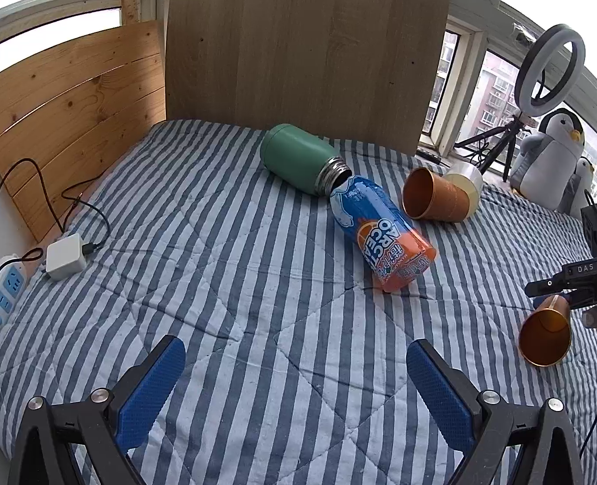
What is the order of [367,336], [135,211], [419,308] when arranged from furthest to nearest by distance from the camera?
[135,211] > [419,308] > [367,336]

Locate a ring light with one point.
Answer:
(550,70)

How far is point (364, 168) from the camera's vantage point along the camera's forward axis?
1.413 feet

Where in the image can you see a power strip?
(2,297)

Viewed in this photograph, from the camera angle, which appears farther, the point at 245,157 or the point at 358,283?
the point at 245,157

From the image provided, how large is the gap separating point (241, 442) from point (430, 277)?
258 millimetres

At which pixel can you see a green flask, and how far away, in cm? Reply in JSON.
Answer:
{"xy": [302, 157], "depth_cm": 33.5}

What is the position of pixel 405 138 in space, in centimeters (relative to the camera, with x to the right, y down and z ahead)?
(21.5, -21.1, 48.8)

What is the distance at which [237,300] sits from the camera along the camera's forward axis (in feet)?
0.79

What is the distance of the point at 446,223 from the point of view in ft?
1.18

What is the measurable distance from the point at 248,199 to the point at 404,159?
0.31m

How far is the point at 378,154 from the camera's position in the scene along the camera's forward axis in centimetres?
46.7

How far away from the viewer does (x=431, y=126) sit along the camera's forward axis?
0.58 meters

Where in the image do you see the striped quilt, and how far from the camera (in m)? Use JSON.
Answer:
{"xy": [251, 293], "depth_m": 0.247}

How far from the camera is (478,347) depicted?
0.740ft

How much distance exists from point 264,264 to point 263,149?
0.18 meters

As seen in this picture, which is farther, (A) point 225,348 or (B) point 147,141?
(B) point 147,141

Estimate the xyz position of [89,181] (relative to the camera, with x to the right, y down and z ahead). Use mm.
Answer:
(-369, -114, 365)

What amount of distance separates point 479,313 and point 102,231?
473 mm

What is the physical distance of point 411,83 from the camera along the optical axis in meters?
0.42

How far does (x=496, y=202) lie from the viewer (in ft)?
1.42
